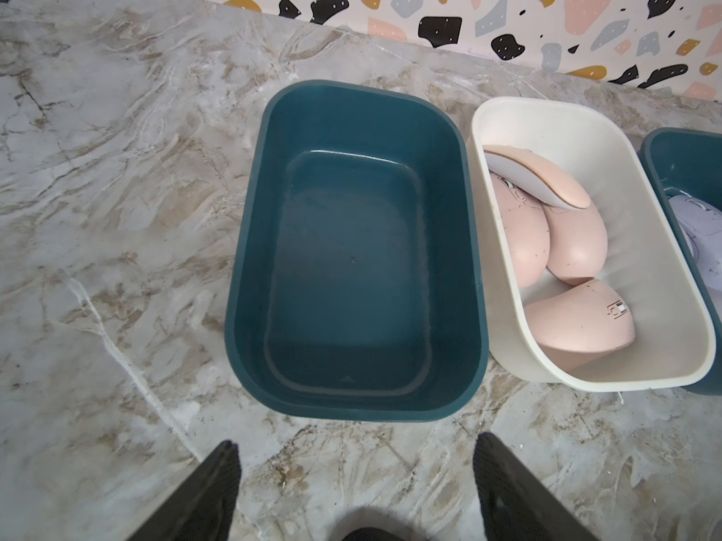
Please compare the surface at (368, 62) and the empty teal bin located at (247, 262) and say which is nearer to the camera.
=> The empty teal bin located at (247, 262).
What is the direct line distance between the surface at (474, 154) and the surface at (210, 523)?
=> 269 mm.
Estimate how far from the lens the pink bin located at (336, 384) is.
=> Not in view.
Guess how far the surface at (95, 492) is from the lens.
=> 179 mm.
